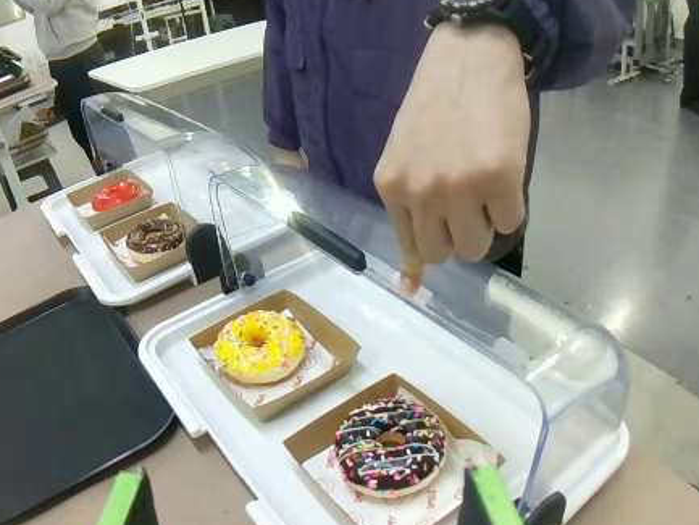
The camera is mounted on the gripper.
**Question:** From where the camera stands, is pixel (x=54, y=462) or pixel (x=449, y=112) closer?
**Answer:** Pixel (x=449, y=112).

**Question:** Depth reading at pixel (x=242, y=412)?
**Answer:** I'd say 54.6 centimetres.

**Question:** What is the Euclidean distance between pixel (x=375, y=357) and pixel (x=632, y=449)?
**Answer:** About 27.6 centimetres apart.

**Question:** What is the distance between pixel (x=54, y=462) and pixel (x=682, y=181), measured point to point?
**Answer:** Roughly 294.3 centimetres.

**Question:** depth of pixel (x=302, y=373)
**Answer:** The depth is 58.3 centimetres.

